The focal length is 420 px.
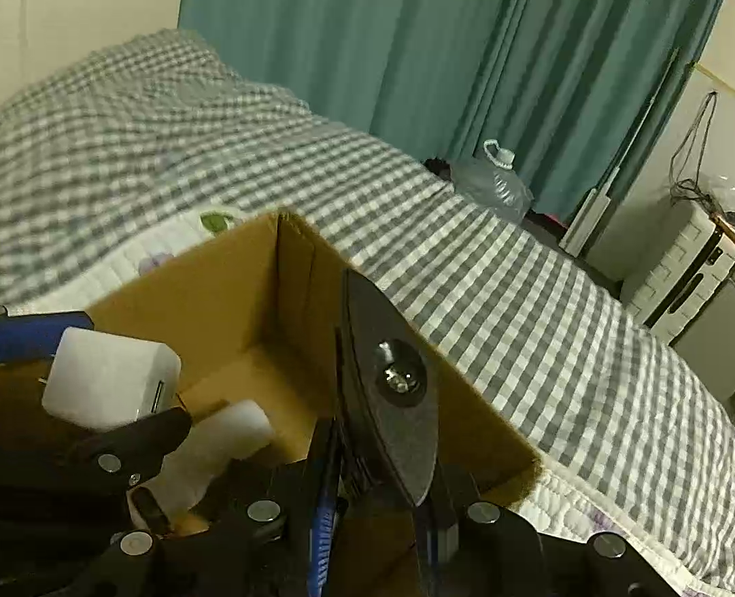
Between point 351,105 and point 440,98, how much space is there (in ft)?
2.066

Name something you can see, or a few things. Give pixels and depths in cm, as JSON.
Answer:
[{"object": "metal screw", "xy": [396, 383], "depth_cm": 8.9}]

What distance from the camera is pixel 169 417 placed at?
0.131m

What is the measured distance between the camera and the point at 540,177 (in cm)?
196.1

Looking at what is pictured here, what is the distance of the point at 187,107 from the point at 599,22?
189.8 centimetres

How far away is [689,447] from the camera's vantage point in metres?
0.277

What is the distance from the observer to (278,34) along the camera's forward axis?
0.971 m

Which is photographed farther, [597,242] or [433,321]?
[597,242]

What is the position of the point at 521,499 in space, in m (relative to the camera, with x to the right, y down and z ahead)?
(0.060, 0.077, 0.141)

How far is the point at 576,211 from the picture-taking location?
6.263ft

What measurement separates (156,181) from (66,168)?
0.092 m

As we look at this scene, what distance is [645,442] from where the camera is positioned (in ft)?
0.889

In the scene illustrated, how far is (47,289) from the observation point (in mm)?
248

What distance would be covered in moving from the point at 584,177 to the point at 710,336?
3.216ft

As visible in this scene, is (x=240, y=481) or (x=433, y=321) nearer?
(x=240, y=481)

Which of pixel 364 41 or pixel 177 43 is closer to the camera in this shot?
pixel 177 43

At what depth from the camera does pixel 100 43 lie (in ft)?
1.817

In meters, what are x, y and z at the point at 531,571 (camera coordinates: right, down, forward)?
(0.028, 0.047, 0.057)
